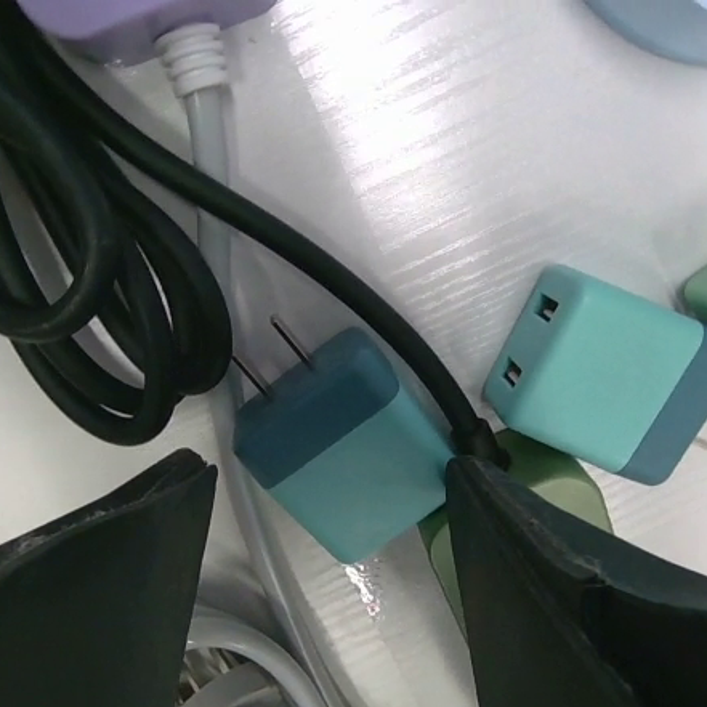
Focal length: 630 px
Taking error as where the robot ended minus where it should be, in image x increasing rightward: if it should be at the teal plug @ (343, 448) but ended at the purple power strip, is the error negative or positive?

negative

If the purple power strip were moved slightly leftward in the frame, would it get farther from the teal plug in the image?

yes

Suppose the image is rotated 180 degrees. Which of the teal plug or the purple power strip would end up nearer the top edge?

the teal plug

